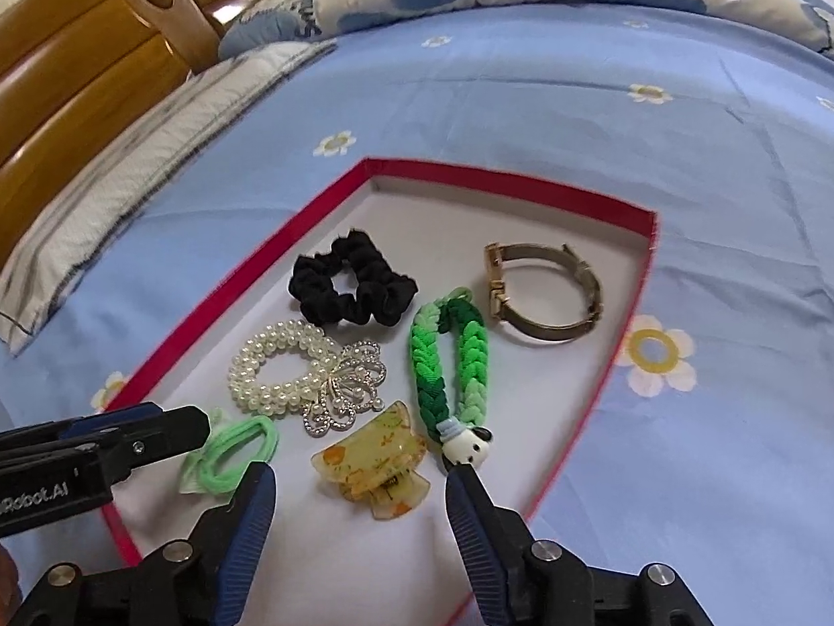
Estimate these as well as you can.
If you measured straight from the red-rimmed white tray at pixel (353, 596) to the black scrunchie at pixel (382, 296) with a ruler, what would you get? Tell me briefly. 13.6 cm or so.
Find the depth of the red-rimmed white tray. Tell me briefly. Estimated at 14.0 cm.
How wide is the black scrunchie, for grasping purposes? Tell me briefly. About 5.3 cm, judging by the image.
